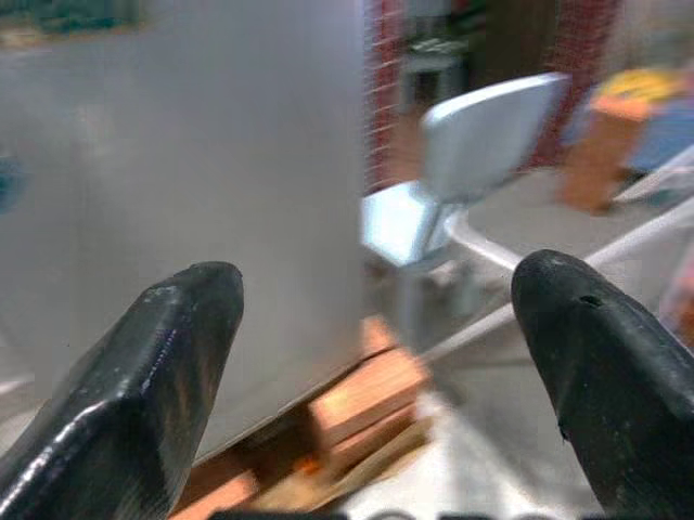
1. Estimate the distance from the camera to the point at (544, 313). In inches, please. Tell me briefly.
It's about 3.4 inches away.
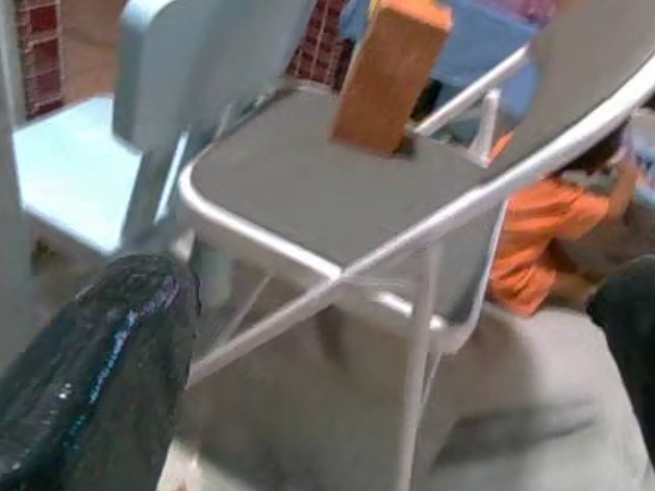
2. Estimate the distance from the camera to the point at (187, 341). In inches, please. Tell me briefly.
It's about 3.8 inches away.
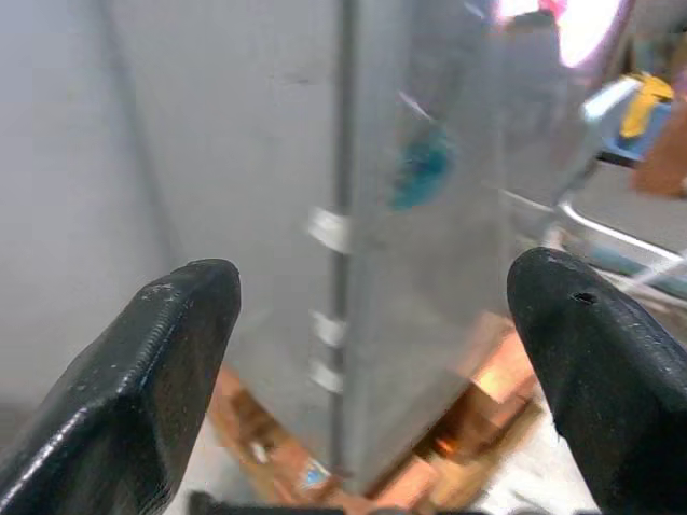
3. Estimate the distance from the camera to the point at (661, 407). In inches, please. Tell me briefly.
It's about 2.3 inches away.
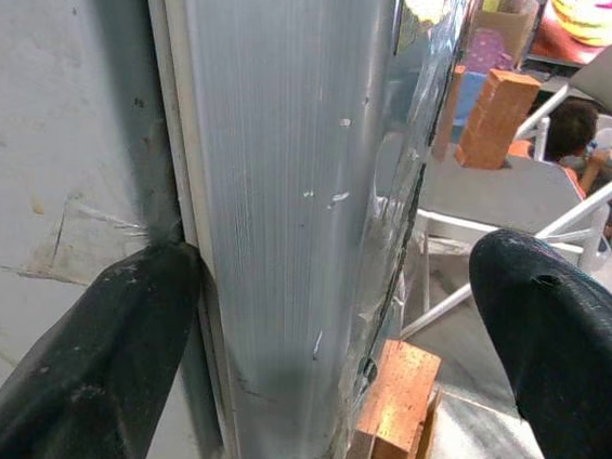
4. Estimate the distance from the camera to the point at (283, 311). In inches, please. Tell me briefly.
It's about 3.8 inches away.
